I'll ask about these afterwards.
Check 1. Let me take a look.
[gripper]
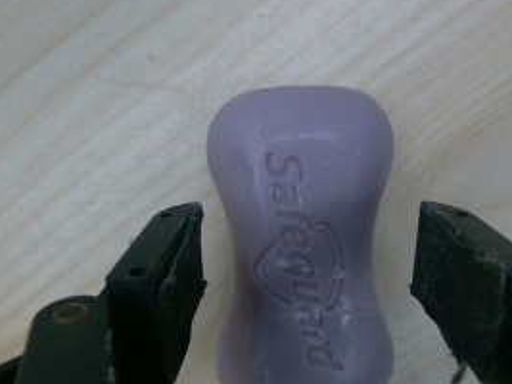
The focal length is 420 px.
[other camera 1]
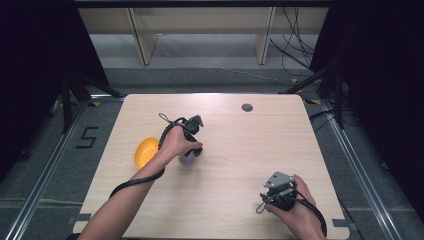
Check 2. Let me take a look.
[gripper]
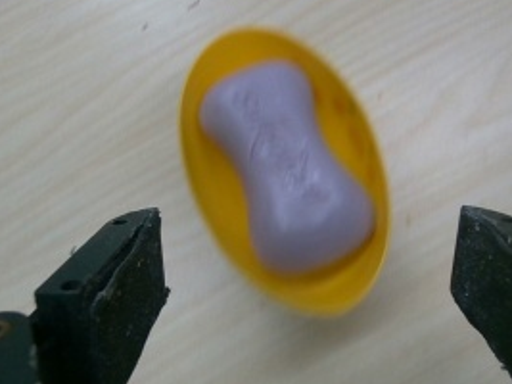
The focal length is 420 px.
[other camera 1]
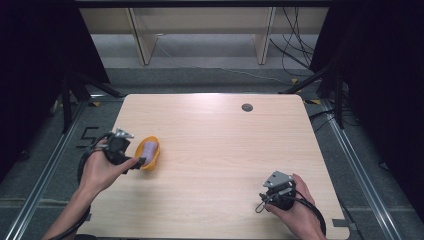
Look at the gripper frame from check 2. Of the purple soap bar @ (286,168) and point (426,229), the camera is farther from point (426,229).
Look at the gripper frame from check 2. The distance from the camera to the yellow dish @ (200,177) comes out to 6.7 inches.
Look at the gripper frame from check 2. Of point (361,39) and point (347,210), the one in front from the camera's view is point (347,210).
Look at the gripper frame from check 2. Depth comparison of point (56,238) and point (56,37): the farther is point (56,37).
